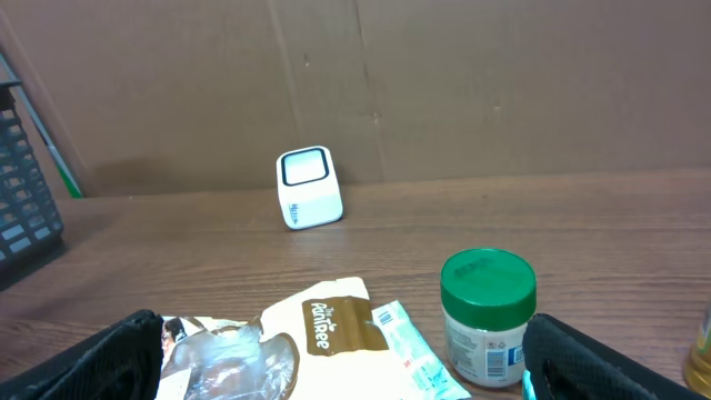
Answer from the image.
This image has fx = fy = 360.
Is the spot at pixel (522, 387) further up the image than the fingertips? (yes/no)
no
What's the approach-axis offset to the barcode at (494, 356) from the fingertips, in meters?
0.107 metres
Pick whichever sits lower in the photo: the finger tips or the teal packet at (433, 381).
the teal packet at (433, 381)
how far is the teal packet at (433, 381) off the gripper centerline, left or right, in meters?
right by 0.057 metres
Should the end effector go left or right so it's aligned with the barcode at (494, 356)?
right
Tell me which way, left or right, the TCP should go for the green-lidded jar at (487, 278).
right
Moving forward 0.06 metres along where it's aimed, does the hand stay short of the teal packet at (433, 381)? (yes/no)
yes
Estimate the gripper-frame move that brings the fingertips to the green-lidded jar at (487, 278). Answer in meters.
right by 0.094 metres / down by 0.086 metres / forward by 0.137 metres
